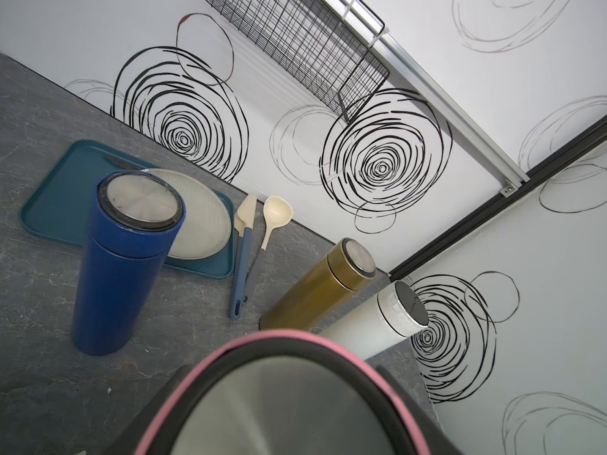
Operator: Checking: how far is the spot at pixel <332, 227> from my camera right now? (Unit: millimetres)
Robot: 788 mm
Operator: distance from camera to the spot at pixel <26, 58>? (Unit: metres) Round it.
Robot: 0.48 m
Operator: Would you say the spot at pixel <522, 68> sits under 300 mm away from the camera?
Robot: no
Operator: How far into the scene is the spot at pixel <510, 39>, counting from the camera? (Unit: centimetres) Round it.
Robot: 52 cm
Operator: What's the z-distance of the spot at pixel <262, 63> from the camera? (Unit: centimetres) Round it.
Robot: 53 cm
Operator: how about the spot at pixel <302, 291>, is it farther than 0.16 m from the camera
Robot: yes
